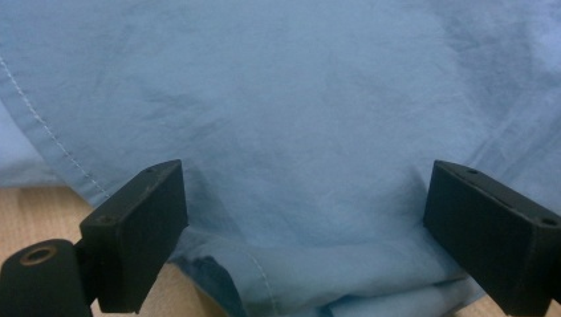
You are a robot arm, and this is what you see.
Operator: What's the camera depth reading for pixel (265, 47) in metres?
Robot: Roughly 0.15 m.
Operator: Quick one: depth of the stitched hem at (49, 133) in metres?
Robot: Close to 0.11 m.
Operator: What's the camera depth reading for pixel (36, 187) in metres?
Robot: 0.10 m or so.
